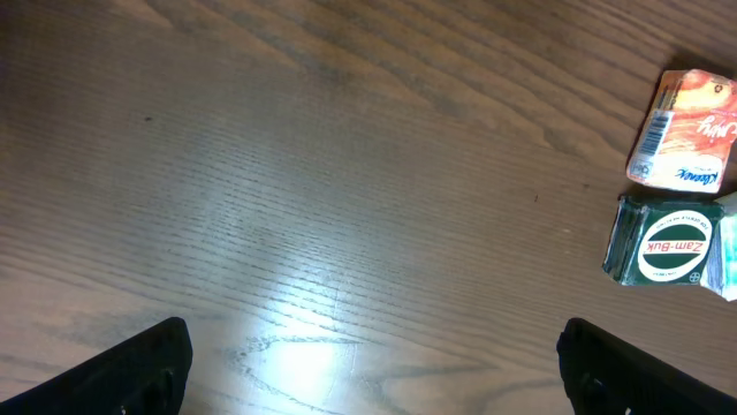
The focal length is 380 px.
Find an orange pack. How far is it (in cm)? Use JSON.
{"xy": [689, 128], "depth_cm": 23.4}
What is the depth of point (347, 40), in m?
0.23
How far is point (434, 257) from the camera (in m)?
0.28
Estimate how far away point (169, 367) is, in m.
0.09
